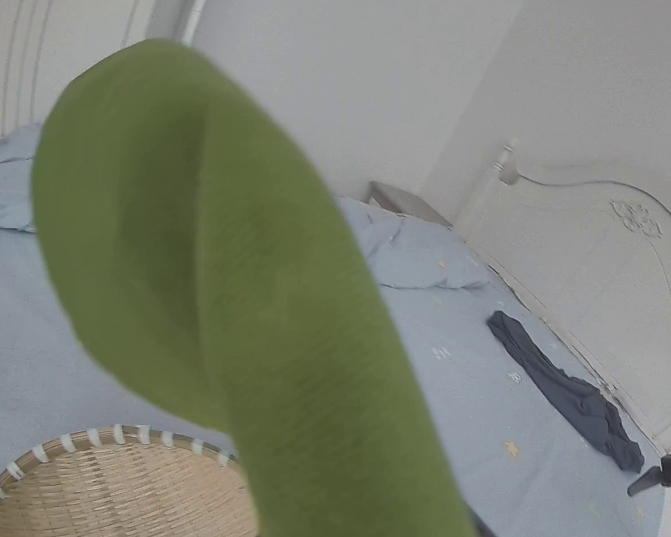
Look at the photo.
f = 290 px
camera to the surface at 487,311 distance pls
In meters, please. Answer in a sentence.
Along the camera's viewing axis, the surface at 487,311 is 0.869 m out.
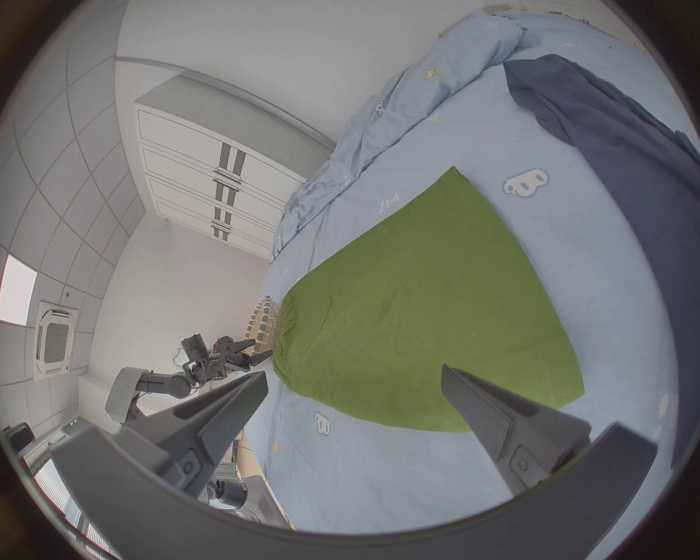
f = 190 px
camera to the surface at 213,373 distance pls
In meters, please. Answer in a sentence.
Along the camera's viewing axis, the surface at 213,373 is 0.371 m out.
